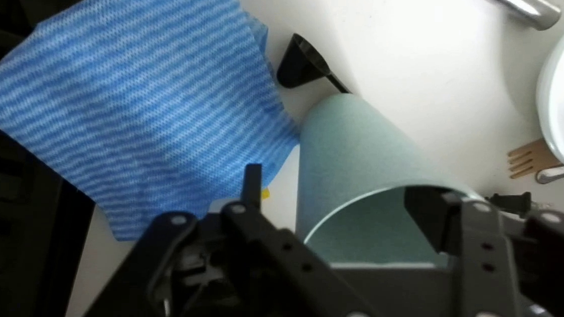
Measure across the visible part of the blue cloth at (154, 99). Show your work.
Physical size ≈ 15.6 cm
Edges: (39, 158), (266, 43)
Size in pixels = √((266 - 39)² + (158 - 43)²) = 254 px
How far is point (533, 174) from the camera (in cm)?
30.5
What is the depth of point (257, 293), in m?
0.102
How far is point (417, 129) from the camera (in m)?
0.285
